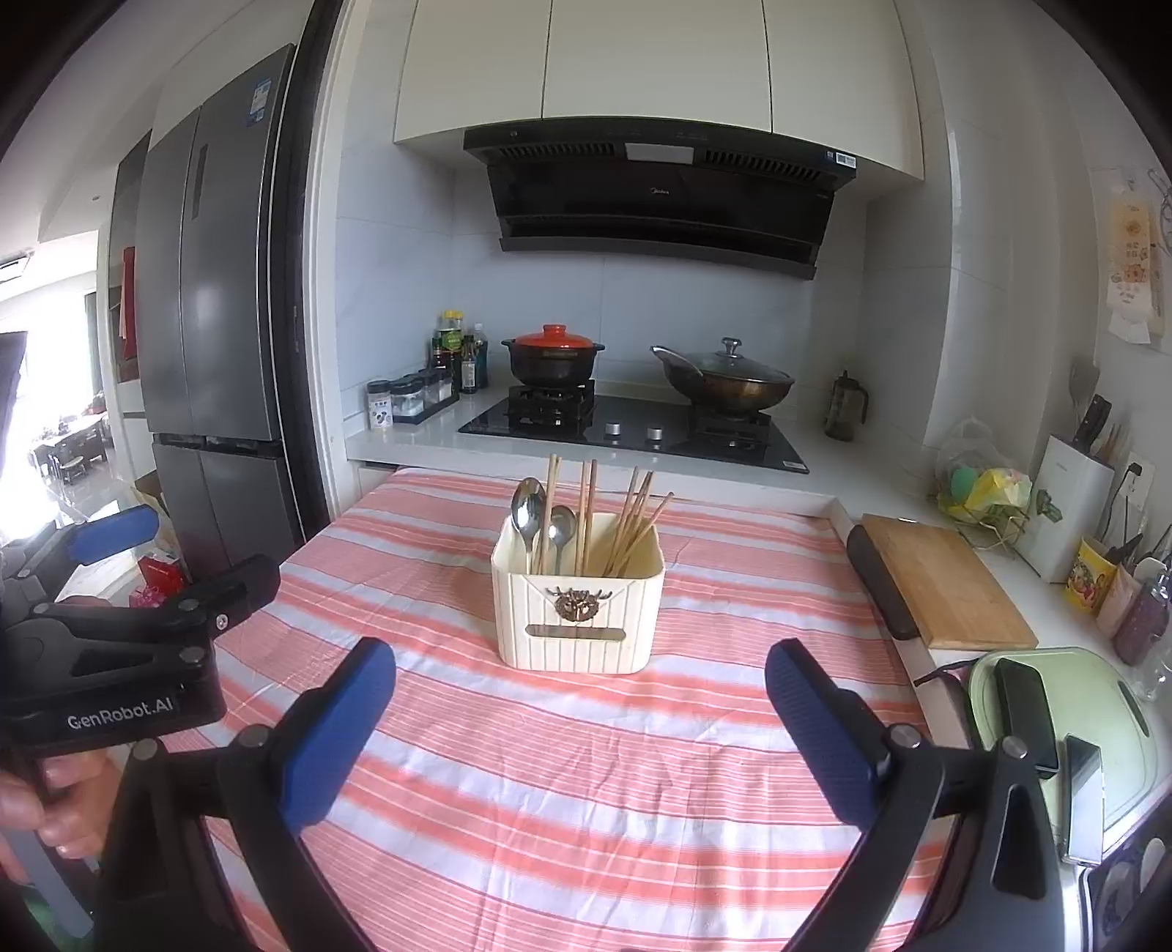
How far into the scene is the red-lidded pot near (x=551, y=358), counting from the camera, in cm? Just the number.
99.6

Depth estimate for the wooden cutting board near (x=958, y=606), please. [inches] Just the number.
16.4

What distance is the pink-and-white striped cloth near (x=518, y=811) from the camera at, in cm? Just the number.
30.4

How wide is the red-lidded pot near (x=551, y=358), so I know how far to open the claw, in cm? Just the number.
20.4

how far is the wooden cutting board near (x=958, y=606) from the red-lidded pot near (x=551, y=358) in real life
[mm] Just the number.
929

